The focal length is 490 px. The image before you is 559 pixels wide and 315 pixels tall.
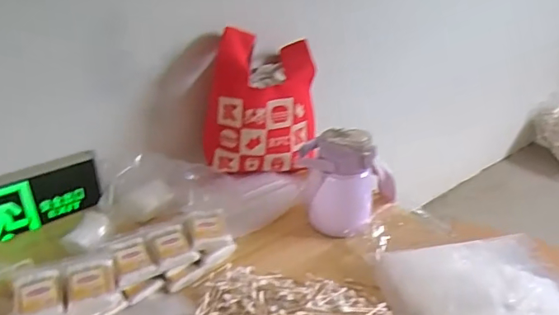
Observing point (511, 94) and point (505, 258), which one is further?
point (511, 94)

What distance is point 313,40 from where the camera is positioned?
2.036 meters

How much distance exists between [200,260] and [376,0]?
1.585 m

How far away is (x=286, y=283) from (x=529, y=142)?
65.05 inches

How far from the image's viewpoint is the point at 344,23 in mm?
2031

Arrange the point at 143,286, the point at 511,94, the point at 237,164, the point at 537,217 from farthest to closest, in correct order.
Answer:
the point at 511,94 → the point at 537,217 → the point at 237,164 → the point at 143,286

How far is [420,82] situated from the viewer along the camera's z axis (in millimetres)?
2050

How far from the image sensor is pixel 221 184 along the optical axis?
0.906 m

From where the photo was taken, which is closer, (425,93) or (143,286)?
(143,286)

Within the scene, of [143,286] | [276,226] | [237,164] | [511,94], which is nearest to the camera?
[143,286]

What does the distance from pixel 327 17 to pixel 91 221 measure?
1.484 meters

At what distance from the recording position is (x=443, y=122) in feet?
6.744

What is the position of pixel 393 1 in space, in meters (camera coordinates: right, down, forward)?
(0.464, -0.634, 1.998)

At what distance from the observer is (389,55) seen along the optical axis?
2.062 metres

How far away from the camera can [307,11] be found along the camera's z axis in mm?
2009

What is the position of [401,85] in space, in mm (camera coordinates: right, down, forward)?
(516, -304, 2075)

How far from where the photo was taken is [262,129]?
898 millimetres

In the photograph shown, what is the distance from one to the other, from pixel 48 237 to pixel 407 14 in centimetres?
164.2

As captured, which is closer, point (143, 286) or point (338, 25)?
point (143, 286)

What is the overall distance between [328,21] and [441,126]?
64.4 centimetres

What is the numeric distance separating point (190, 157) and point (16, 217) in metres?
0.314

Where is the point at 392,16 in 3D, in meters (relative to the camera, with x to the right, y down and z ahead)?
(0.464, -0.579, 2.015)

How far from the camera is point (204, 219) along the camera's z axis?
2.508 feet
